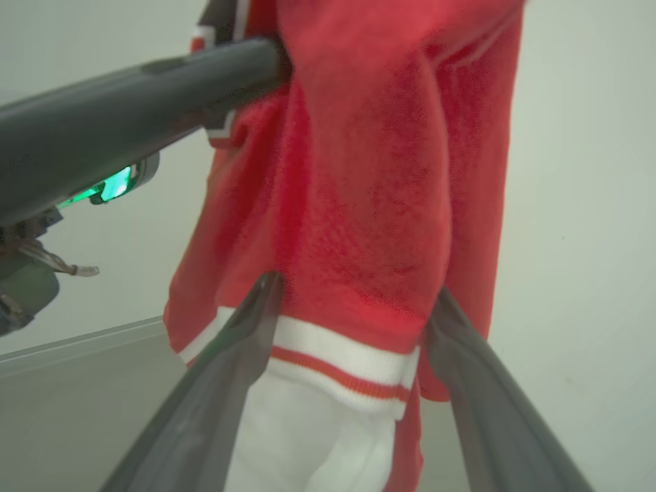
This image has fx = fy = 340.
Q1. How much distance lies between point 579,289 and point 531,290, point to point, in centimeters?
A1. Just about 7.8 cm.

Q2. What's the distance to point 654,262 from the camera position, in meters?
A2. I'd say 0.367 m.

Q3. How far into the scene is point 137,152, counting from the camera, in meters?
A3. 0.085 m or so.

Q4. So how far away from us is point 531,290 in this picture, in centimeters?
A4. Estimated at 52.4 cm.

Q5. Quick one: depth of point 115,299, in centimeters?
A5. Point 115,299 sits about 65.8 cm away.

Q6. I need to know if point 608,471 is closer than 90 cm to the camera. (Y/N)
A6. Y.

